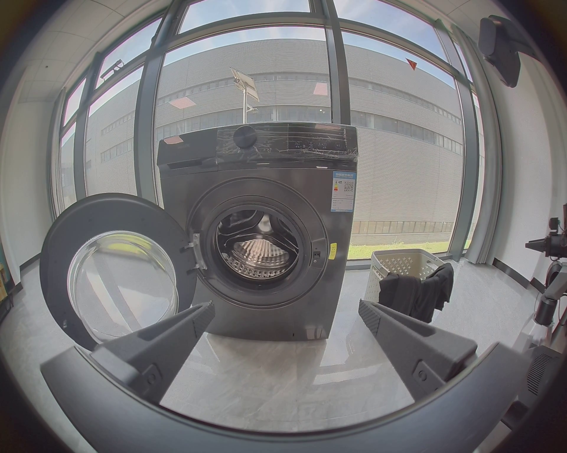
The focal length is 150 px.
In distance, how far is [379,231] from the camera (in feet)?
3.70

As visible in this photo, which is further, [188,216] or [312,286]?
[312,286]

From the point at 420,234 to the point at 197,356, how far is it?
6.054ft

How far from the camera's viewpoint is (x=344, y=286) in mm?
980

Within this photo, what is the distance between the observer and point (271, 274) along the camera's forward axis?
0.56 m

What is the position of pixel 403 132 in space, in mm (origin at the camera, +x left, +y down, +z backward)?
(-925, -724, -870)

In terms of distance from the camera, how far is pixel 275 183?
391mm

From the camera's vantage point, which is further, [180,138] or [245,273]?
[245,273]

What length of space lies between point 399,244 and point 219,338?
59.03 inches

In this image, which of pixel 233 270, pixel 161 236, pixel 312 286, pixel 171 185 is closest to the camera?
pixel 161 236

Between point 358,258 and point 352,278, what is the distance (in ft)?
0.76

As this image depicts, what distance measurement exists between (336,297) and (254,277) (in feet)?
1.04

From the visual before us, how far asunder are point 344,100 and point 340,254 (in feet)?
2.96

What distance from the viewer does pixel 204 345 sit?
551mm

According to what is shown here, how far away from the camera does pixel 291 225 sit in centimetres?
43.2

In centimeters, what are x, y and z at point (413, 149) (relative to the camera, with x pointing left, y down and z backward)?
(-104.1, -61.7, -91.0)

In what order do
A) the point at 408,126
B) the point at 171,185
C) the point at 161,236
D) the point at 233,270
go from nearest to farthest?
the point at 161,236, the point at 171,185, the point at 233,270, the point at 408,126

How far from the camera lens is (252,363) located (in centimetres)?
49.8

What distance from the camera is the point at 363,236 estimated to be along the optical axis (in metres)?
1.14

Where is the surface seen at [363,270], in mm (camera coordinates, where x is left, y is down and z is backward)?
(-662, 361, -1148)

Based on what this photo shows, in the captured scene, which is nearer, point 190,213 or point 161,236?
point 161,236

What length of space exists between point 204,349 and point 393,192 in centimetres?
155.3

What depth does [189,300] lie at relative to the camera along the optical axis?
0.42 m
